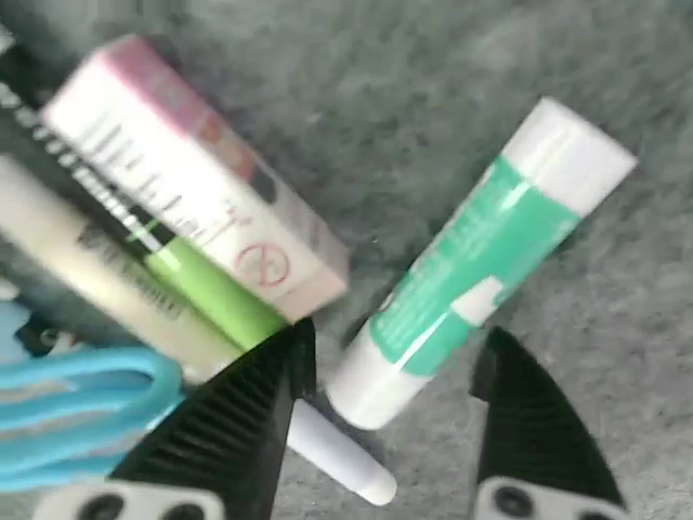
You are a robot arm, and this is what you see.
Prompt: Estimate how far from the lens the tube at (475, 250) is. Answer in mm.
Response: Its depth is about 96 millimeters.

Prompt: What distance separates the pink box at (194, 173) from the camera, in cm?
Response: 8.6 centimeters.

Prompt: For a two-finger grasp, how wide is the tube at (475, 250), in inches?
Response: Something like 0.8 inches.

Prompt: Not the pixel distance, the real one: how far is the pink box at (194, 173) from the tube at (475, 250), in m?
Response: I'd say 0.055 meters.

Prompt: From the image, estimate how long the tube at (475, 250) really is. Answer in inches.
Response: It comes to about 3.2 inches.

